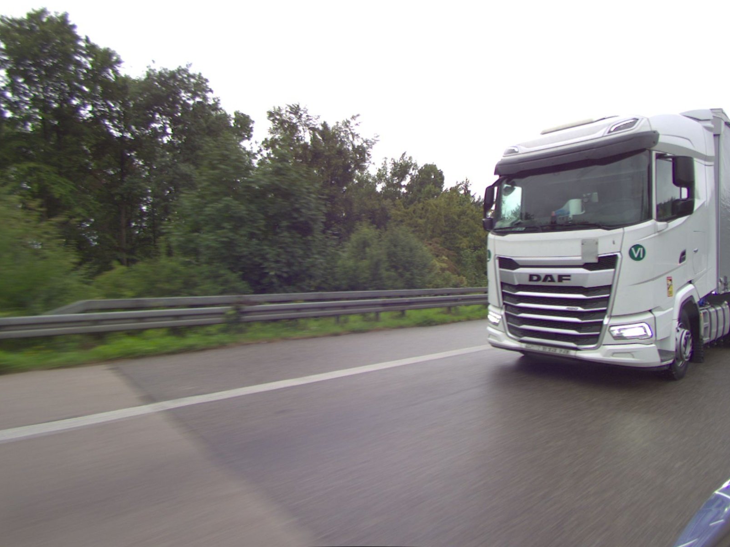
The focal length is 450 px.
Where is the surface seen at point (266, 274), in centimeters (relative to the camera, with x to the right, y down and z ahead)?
(-297, 2, 1361)

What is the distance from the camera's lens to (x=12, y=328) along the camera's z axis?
6920mm

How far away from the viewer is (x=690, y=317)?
6.25 meters

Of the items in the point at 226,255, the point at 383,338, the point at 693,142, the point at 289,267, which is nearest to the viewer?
the point at 693,142

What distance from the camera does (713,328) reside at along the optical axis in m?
7.30

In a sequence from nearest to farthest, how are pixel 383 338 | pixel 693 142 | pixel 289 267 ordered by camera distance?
1. pixel 693 142
2. pixel 383 338
3. pixel 289 267

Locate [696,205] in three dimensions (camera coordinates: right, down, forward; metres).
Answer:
(4.68, -0.92, 6.37)

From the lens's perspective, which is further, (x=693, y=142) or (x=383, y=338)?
(x=383, y=338)

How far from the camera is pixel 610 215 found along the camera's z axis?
19.5ft

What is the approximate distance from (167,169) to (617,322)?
98.9 ft

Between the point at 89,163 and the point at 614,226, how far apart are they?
4463 centimetres

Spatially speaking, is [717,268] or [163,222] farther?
[163,222]

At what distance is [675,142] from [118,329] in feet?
29.5

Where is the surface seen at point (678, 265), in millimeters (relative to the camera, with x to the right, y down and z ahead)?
(4121, -95, 5959)

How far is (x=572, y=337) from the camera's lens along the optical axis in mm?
6260

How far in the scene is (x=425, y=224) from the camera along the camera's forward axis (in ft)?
120

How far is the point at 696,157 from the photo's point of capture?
5.54 metres

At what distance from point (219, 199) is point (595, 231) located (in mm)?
11002

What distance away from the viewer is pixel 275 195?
47.6ft

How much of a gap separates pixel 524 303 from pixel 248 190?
377 inches

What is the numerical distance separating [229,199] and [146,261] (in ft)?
9.88

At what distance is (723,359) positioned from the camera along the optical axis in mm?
7437

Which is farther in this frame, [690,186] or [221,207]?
[221,207]
